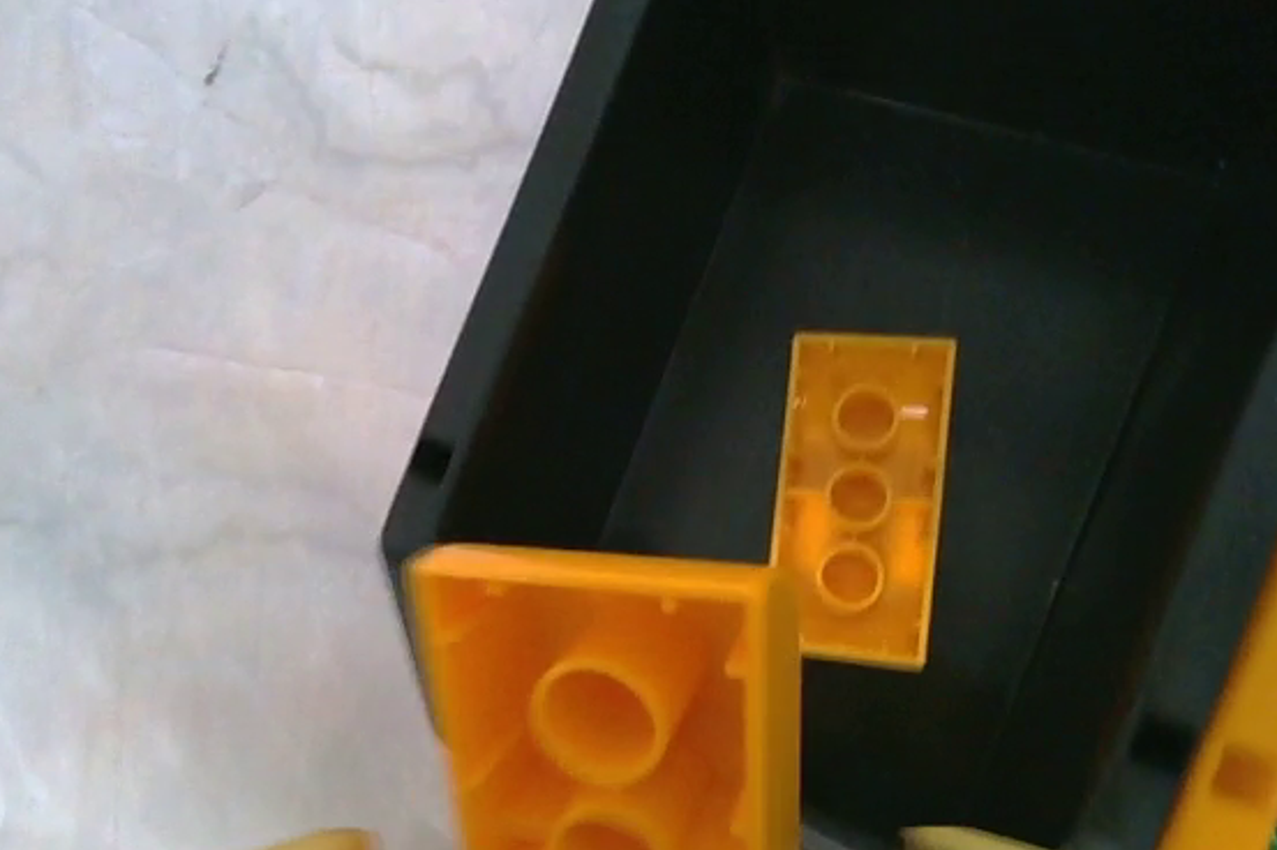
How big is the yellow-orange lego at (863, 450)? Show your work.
Actual span: about 6.5 cm
Endpoints: (843, 659), (875, 337)
Span in pixels = sqrt((875 - 843)^2 + (659 - 337)^2) = 324 px
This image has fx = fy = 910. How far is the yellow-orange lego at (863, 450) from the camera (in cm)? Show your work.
Depth = focal length * actual span / span in pixels = 910 * 6.5 / 324 = 18.3 cm
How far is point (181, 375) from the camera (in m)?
0.257
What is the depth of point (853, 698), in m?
0.200
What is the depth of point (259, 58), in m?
0.258
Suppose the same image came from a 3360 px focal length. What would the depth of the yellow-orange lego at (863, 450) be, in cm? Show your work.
Depth = focal length * actual span / span in pixels = 3360 * 6.5 / 324 = 67.4 cm
